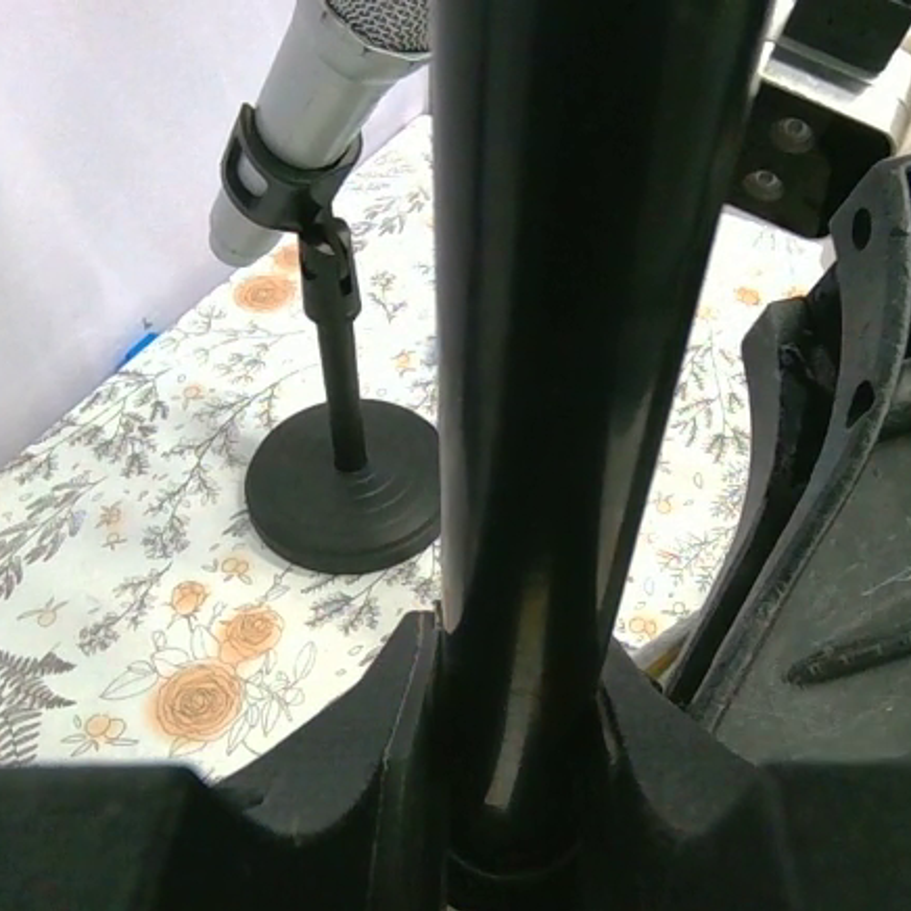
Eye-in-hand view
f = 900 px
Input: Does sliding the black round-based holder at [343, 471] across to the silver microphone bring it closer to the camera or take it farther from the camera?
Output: Closer.
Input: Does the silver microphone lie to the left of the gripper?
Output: Yes.
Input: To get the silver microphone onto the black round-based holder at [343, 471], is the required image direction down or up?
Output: Down.
